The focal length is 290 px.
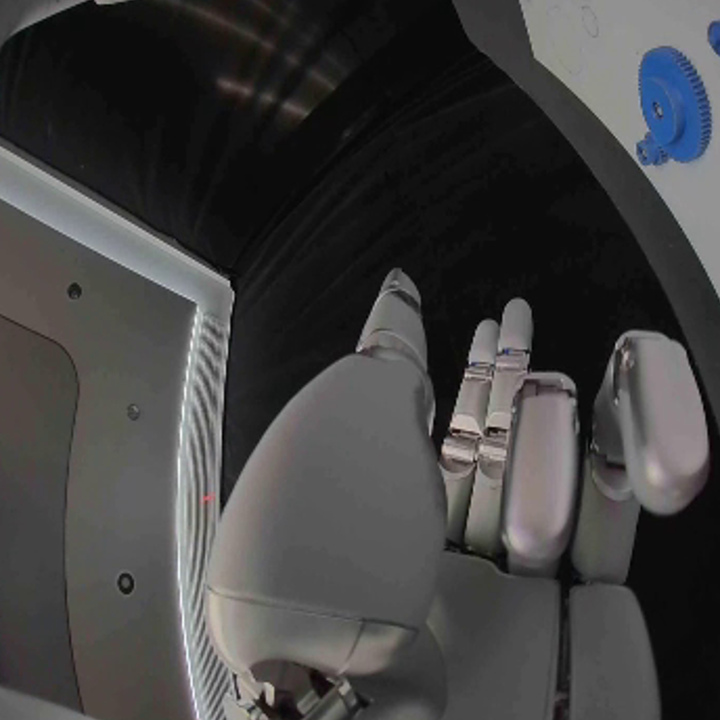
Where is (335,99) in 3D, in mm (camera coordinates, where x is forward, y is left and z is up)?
(1137, 145, 955)

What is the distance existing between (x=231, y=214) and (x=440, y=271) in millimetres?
1373

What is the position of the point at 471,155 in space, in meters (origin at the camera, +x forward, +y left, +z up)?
(0.732, -0.312, 0.493)

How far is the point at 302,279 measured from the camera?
48.35 inches

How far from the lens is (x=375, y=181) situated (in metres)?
1.029

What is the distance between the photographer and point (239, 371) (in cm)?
152.2

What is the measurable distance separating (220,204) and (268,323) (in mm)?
687

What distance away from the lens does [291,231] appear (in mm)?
1434

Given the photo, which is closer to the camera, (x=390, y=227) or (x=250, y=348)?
(x=390, y=227)

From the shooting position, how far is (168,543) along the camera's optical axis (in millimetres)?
1156

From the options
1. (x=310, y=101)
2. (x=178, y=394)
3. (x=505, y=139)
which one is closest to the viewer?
(x=505, y=139)

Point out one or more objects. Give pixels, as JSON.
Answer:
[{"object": "gear", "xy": [672, 86]}]

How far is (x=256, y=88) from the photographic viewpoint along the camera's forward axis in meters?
1.051

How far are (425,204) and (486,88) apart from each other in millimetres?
421

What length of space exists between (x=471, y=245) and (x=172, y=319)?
1.608 metres

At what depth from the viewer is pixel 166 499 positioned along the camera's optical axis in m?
1.229

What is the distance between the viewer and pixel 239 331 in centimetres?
163.5

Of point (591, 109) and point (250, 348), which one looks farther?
point (250, 348)
